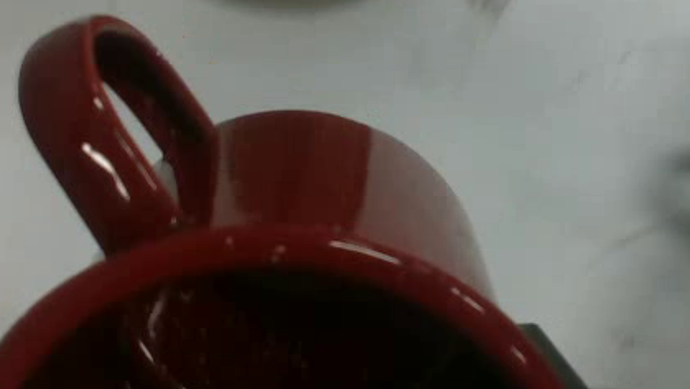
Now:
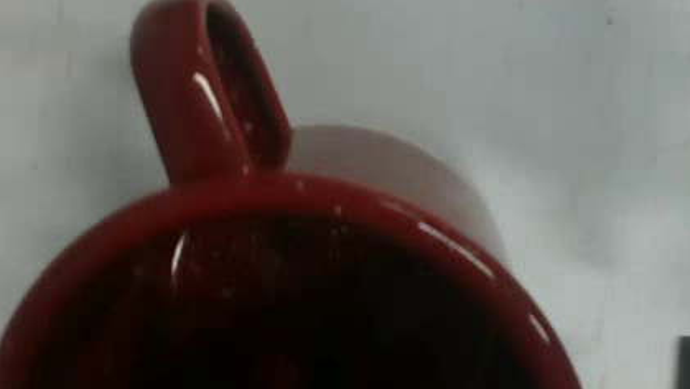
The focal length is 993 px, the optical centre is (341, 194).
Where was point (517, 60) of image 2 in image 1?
[483, 197]
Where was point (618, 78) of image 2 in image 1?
[544, 214]
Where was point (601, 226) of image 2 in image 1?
[530, 309]
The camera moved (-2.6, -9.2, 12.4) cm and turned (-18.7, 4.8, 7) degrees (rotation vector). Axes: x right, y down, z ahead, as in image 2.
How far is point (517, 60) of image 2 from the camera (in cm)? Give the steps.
In image 1: (483, 197)
Lens distortion: small
With the camera's turn undone = (483, 197) rotated by (18.7, -4.8, -7) degrees = (383, -150)
Disparity in y = -150 - 60 = -210 px
Pixels from centre = -150 - 194 = -344 px
Depth = (focal length * move down - pixels from centre * move ahead) / disparity = (993 * (-9.2) - (-344) * 12.4) / (-210) = (-9135.6 - (-4265.6)) / (-210) = -4870 / (-210) = 23.2 cm
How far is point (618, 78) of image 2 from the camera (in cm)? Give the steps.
In image 1: (544, 214)
Lens distortion: small
With the camera's turn undone = (544, 214) rotated by (18.7, -4.8, -7) degrees = (447, -139)
Disparity in y = -139 - 78 = -217 px
Pixels from centre = -139 - 194 = -333 px
Depth = (focal length * move down - pixels from centre * move ahead) / disparity = (993 * (-9.2) - (-333) * 12.4) / (-217) = (-9135.6 - (-4129.2)) / (-217) = -5006.4 / (-217) = 23.1 cm
